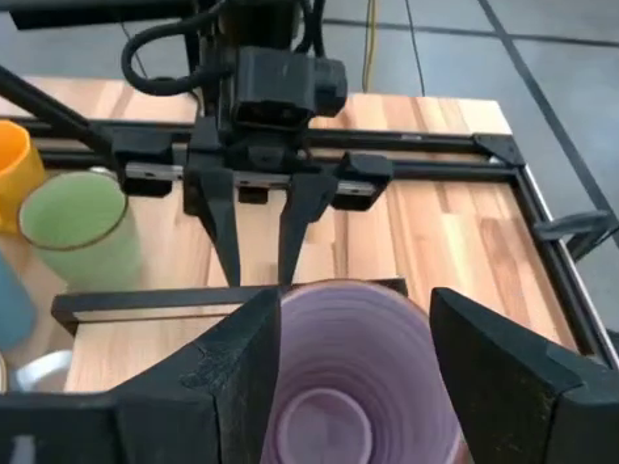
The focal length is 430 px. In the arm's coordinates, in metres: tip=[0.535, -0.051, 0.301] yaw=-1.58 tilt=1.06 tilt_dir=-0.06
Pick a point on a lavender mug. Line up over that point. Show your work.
Lavender mug: pixel (363, 412)
Where the gripper would land: (315, 448)
Offset right in the picture ≈ 0.025 m
Offset up in the picture ≈ 0.017 m
Picture right, in the arm's axes = (cos(yaw), sin(yaw)) = (cos(-1.58), sin(-1.58)) = (-0.009, -1.000)
Picture up, in the arm's axes = (-sin(yaw), cos(yaw)) = (1.000, -0.009)
Move = offset right × picture right + offset up × picture up = 0.025 × (-0.009, -1.000) + 0.017 × (1.000, -0.009) = (0.017, -0.025) m
Goal = tip + move = (0.535, -0.051) + (0.017, -0.025) = (0.552, -0.076) m
Distance to move = √(0.017² + (-0.025)²) = 0.030 m
Lined up before moving (within 0.02 m)? 0.030 ≥ 0.02, so no
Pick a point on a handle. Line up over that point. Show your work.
Handle: pixel (42, 376)
Where the gripper would land: (315, 448)
Offset right in the picture ≈ -0.178 m
Offset up in the picture ≈ 0.050 m
Picture right, in the arm's axes = (cos(yaw), sin(yaw)) = (cos(-1.58), sin(-1.58)) = (-0.009, -1.000)
Picture up, in the arm's axes = (-sin(yaw), cos(yaw)) = (1.000, -0.009)
Move = offset right × picture right + offset up × picture up = -0.178 × (-0.009, -1.000) + 0.050 × (1.000, -0.009) = (0.052, 0.178) m
Goal = tip + move = (0.535, -0.051) + (0.052, 0.178) = (0.587, 0.127) m
Distance to move = √(0.052² + 0.178²) = 0.185 m
Lined up before moving (within 0.02 m)? 0.185 ≥ 0.02, so no
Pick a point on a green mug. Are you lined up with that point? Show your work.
Green mug: pixel (78, 227)
Where the gripper would land: (315, 448)
Offset right in the picture ≈ -0.216 m
Offset up in the picture ≈ 0.196 m
Picture right, in the arm's axes = (cos(yaw), sin(yaw)) = (cos(-1.58), sin(-1.58)) = (-0.009, -1.000)
Picture up, in the arm's axes = (-sin(yaw), cos(yaw)) = (1.000, -0.009)
Move = offset right × picture right + offset up × picture up = -0.216 × (-0.009, -1.000) + 0.196 × (1.000, -0.009) = (0.198, 0.214) m
Goal = tip + move = (0.535, -0.051) + (0.198, 0.214) = (0.733, 0.163) m
Distance to move = √(0.198² + 0.214²) = 0.292 m
Lined up (within 0.02 m)? 0.292 ≥ 0.02, so no
